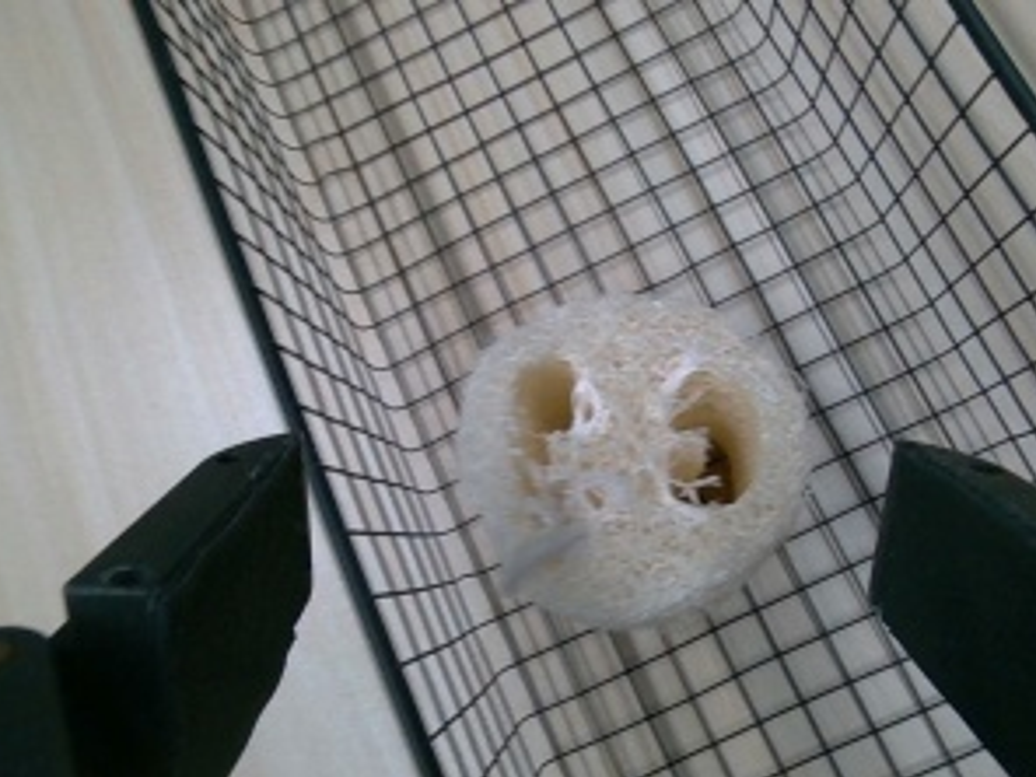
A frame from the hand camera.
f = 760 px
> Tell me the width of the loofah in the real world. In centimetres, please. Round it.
6 centimeters
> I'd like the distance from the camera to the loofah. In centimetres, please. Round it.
13 centimeters
